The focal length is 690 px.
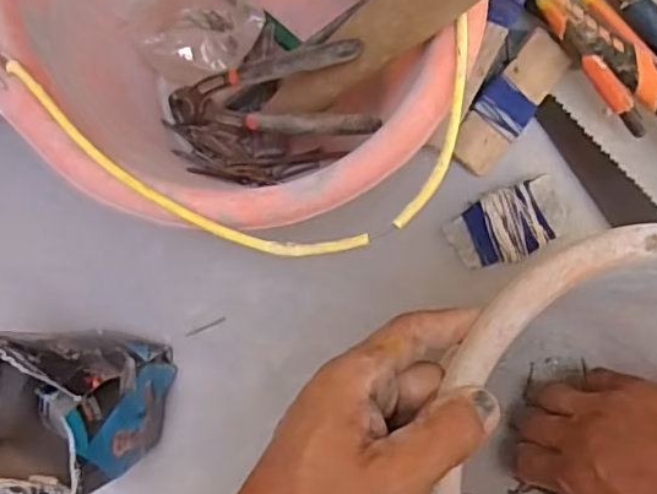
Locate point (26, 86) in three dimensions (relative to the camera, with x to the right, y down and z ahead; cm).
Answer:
(-15.9, -8.4, 36.5)

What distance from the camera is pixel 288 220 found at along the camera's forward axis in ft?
1.19

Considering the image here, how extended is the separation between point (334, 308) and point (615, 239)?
0.809 feet

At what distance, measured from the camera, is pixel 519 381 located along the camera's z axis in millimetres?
500

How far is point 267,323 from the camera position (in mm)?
541

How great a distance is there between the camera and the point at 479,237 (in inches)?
20.63

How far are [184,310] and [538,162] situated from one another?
301 millimetres

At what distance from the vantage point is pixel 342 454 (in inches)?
11.24

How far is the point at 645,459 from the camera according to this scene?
0.39 m

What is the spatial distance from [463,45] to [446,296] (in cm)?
22.7

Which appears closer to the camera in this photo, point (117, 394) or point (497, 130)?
point (117, 394)

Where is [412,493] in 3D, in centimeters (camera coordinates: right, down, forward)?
(3.4, 9.9, 28.3)

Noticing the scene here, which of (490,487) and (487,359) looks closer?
(487,359)

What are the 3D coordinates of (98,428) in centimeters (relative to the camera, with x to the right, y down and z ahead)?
(-14.2, 11.2, 43.7)

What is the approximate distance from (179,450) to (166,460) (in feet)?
0.04

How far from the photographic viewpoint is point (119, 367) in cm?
46.9

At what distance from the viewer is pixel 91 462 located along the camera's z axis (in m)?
0.43

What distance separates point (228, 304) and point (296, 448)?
260 mm

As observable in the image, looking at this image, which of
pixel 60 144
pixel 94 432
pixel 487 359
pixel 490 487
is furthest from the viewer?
pixel 490 487

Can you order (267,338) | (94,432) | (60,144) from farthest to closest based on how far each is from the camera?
(267,338)
(94,432)
(60,144)

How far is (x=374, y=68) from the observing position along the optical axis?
40.0 centimetres

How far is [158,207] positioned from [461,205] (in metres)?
0.26

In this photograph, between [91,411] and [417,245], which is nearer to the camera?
[91,411]
